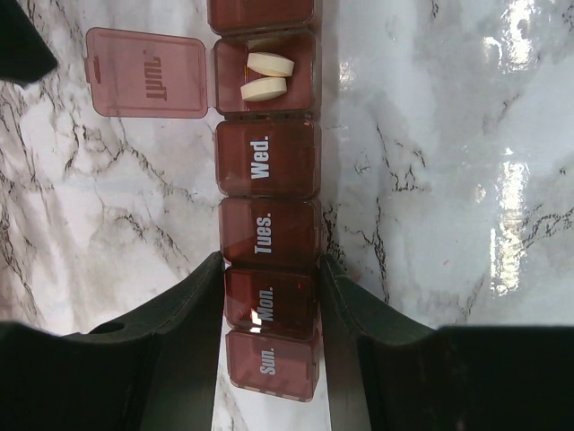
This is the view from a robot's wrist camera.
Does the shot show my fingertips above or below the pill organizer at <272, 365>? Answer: above
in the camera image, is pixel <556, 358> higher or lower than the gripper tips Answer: lower
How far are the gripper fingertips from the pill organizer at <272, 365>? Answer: about 0.042 m
